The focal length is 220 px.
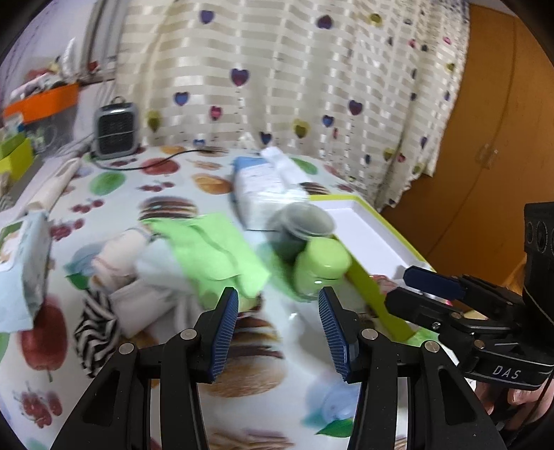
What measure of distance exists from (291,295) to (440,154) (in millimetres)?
1050

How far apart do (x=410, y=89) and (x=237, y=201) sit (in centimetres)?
93.0

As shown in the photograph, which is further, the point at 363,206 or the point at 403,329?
the point at 363,206

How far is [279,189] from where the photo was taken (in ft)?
0.964

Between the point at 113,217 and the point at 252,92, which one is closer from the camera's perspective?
the point at 113,217

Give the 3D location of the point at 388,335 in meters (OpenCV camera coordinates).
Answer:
(0.140, 0.136, 0.220)

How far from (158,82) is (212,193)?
17.00 inches

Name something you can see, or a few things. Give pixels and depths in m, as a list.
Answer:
- green cloth [214,250]: 0.161 m

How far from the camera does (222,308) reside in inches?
3.70

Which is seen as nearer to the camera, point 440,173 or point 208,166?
point 208,166

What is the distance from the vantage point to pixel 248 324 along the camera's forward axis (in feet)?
0.657

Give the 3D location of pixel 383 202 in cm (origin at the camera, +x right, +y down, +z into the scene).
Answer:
(57.0, -12.5, 106.2)

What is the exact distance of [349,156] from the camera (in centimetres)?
87.5

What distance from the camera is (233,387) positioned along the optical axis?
0.145 metres

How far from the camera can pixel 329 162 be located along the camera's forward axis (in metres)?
0.860

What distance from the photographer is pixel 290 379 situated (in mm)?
162

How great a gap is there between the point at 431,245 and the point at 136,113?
1.247m

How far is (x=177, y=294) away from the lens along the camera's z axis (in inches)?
5.67
